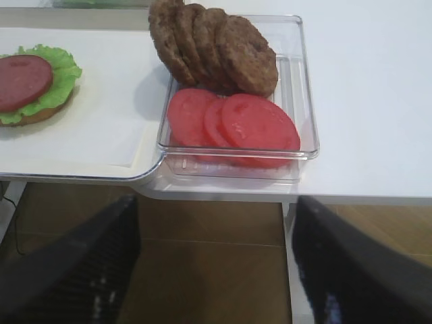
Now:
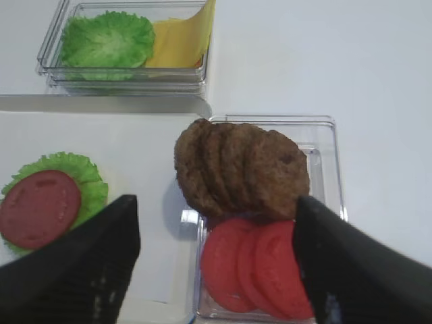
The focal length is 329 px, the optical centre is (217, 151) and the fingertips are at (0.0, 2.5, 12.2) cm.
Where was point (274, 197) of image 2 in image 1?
[242, 63]
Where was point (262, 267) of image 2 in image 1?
[229, 122]
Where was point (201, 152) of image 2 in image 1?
[174, 15]
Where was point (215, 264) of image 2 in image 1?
[182, 115]
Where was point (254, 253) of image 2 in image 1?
[221, 110]
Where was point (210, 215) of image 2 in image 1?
[179, 76]
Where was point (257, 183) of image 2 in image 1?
[227, 43]
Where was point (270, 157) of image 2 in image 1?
[241, 34]
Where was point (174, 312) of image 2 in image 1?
[138, 171]
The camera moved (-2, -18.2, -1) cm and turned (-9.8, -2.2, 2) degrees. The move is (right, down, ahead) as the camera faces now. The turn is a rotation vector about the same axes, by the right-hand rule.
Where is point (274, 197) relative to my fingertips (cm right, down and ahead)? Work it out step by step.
Match in image 1: (242, 63)
Lens distortion: small
With the camera's turn undone = (242, 63) rotated by (9.8, 2.2, -2) degrees = (252, -2)
Parallax in y = -2 - 197 = -199 px
Pixels from centre = -2 - 151 = -153 px
Depth = (focal length × move down - pixels from centre × move ahead) / parallax = (329 × (-18.2) - (-153) × (-1)) / (-199) = (-5987.8 - 153) / (-199) = -6140.8 / (-199) = 30.9 cm
Right of the camera = (x - centre x) × depth / focal length = (274 - 217) × 30.9 / 329 = 5.4 cm
Down from the camera = (y - centre y) × depth / focal length = (197 - 151) × 30.9 / 329 = 4.3 cm
Offset = (right, down, depth) - fingertips = (5.4, 4.3, 30.9) - (0.0, 2.5, 12.2) = (5.4, 1.8, 18.7) cm
If I closed now, would that point be between the fingertips? no
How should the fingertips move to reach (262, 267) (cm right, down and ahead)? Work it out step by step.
Match in image 1: (229, 122)
Lens distortion: small
With the camera's turn undone = (229, 122) rotated by (9.8, 2.2, -2) degrees = (240, 63)
Parallax in y = 63 - 267 = -204 px
Pixels from centre = 63 - 151 = -88 px
Depth = (focal length × move down - pixels from centre × move ahead) / parallax = (329 × (-18.2) - (-88) × (-1)) / (-204) = (-5987.8 - 88) / (-204) = -6075.8 / (-204) = 29.8 cm
Right of the camera = (x - centre x) × depth / focal length = (262 - 217) × 29.8 / 329 = 4.1 cm
Down from the camera = (y - centre y) × depth / focal length = (267 - 151) × 29.8 / 329 = 10.5 cm
Offset = (right, down, depth) - fingertips = (4.1, 10.5, 29.8) - (0.0, 2.5, 12.2) = (4.1, 8.0, 17.6) cm
If I closed now, would that point be between the fingertips? no
